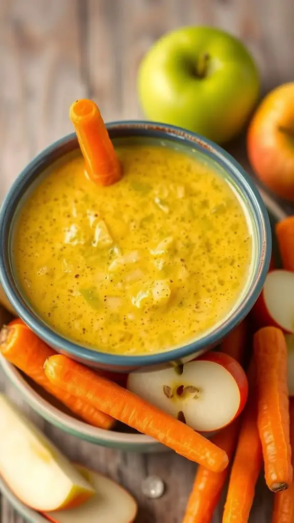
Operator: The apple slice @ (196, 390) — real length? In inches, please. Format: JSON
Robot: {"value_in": 2.5}
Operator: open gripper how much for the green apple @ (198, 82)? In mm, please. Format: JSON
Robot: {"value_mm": 77}
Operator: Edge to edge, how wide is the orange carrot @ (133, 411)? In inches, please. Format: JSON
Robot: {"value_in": 0.6}
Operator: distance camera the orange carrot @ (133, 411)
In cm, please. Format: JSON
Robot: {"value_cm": 54.7}
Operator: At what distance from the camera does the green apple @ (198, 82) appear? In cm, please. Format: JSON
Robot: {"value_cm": 64.9}
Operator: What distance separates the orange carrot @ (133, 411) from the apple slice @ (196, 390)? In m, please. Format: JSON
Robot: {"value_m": 0.035}
